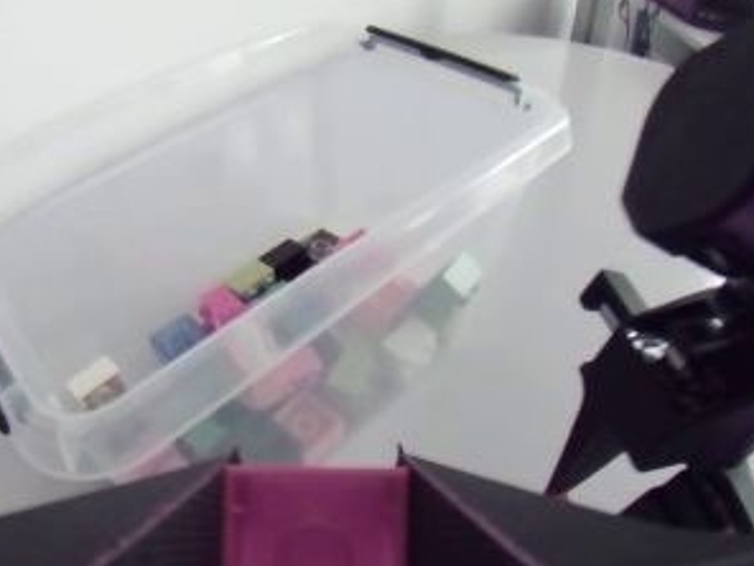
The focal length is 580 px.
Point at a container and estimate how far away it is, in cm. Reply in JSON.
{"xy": [342, 131], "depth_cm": 38.1}
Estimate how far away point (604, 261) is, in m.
0.443
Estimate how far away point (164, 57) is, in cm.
55.6
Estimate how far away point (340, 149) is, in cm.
39.0
